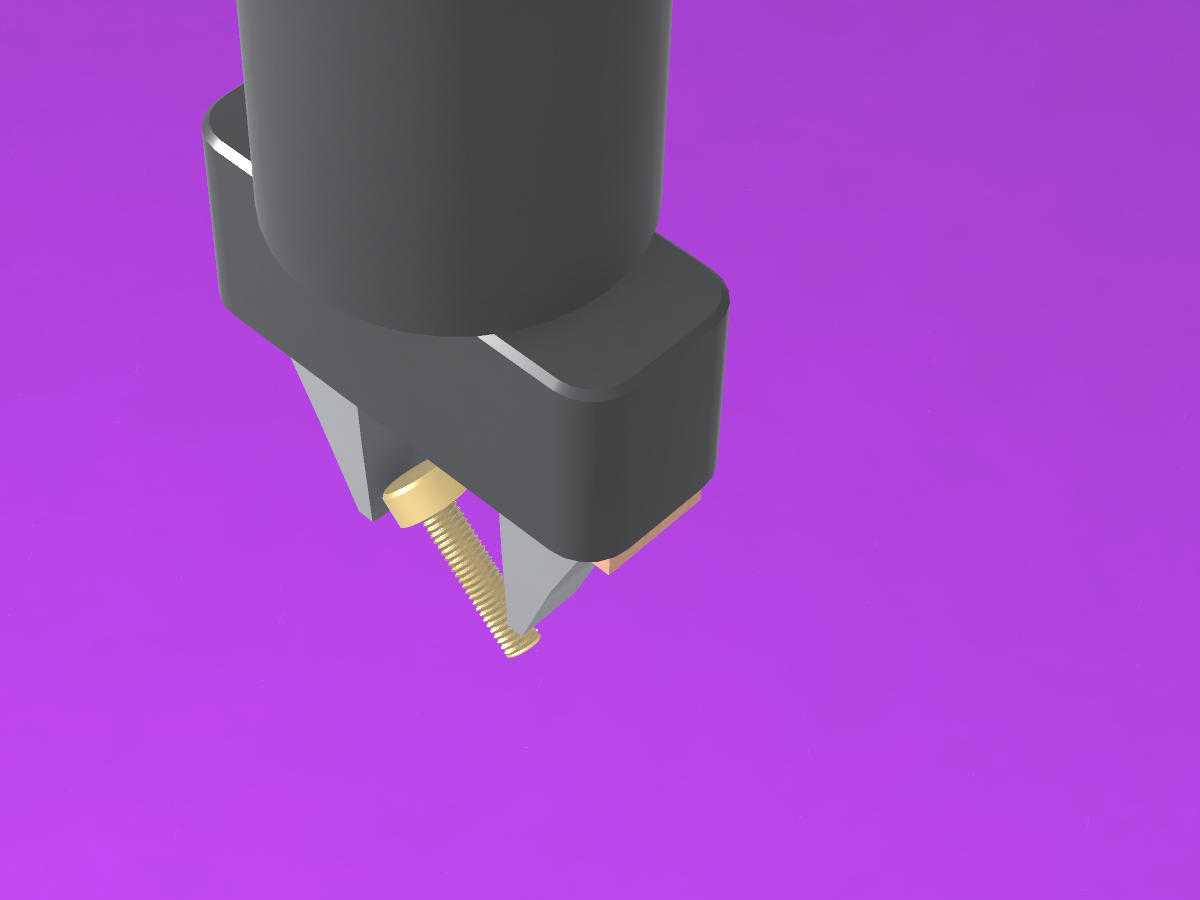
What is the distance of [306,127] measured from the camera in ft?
1.431

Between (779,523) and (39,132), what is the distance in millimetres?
684

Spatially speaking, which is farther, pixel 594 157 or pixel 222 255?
pixel 222 255

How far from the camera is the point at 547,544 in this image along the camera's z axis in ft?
1.598

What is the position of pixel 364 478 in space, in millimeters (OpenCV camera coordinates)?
(-44, 5, 547)

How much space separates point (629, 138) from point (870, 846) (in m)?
1.422

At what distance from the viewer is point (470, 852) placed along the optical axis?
5.980ft

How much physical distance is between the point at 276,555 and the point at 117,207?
0.371 metres

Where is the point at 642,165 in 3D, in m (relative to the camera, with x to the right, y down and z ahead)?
(0.007, -0.044, 0.455)

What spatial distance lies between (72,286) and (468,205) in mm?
1755

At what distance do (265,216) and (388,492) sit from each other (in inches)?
3.69

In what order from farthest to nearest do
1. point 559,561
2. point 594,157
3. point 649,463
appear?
point 559,561
point 649,463
point 594,157

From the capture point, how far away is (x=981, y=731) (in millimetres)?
1886

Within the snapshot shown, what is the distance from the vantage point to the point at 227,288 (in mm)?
518

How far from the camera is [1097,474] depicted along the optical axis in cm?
203.3

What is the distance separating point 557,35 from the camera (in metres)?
0.417

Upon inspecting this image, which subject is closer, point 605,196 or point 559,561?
point 605,196

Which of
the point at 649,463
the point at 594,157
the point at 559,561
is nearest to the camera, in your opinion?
the point at 594,157

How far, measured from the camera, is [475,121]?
425 millimetres

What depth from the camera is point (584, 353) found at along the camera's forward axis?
46.1 centimetres

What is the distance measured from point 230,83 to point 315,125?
6.231 feet

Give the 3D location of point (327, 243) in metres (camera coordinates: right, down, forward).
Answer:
(-0.042, -0.032, 0.452)
